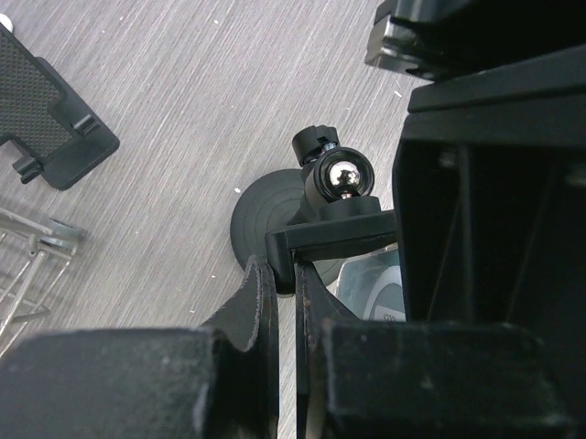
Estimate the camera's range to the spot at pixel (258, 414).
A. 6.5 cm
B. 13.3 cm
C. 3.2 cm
A. 6.5 cm
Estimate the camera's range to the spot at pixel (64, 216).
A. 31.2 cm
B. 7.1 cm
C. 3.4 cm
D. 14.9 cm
A. 31.2 cm
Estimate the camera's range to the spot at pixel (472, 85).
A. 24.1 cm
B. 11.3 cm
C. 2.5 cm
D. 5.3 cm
D. 5.3 cm
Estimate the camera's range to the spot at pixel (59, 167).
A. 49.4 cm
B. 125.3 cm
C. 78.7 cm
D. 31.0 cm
D. 31.0 cm
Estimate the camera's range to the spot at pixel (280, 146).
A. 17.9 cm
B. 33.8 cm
B. 33.8 cm
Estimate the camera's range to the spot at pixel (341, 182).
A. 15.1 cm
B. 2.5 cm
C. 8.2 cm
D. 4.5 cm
A. 15.1 cm
